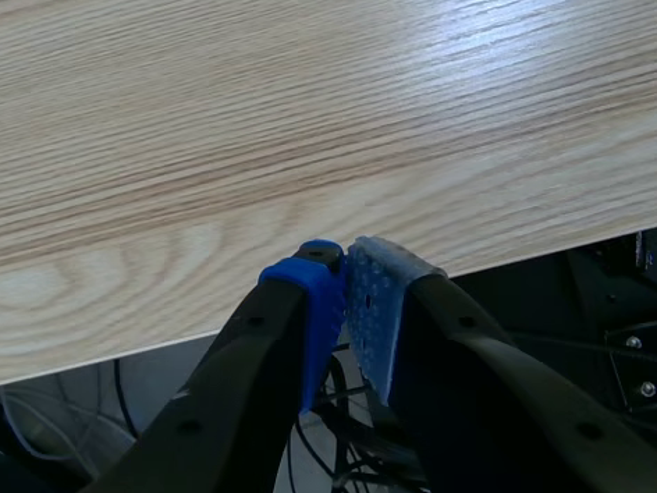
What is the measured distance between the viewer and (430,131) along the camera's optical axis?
174 mm

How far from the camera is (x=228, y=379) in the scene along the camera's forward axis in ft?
0.242

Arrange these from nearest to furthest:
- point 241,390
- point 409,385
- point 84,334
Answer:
point 241,390 < point 409,385 < point 84,334

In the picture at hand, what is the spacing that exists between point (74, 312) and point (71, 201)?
0.119 ft

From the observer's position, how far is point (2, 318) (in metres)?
0.171

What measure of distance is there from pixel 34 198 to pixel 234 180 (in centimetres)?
6.7

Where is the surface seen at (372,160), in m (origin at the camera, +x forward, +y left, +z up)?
(0.173, -0.014, 0.027)

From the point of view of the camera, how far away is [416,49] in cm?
17.7

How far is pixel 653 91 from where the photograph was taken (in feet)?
0.567

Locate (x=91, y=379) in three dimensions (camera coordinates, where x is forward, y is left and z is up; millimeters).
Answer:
(917, 406, -228)

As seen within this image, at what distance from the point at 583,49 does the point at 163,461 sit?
17.5 cm

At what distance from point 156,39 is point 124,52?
0.038 feet

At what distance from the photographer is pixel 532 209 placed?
170mm

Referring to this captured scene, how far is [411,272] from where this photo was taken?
0.349 ft

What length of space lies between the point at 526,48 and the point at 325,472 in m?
0.791

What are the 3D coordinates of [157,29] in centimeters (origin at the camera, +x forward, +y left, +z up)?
(18.0, 5.8, 7.3)

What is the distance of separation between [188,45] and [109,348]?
0.102 m

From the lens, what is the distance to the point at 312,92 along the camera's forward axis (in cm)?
17.6

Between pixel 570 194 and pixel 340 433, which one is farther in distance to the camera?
pixel 340 433

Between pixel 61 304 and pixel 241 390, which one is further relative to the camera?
pixel 61 304

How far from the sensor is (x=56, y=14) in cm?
18.2

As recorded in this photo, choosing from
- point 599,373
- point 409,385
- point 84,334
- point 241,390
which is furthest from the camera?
point 599,373
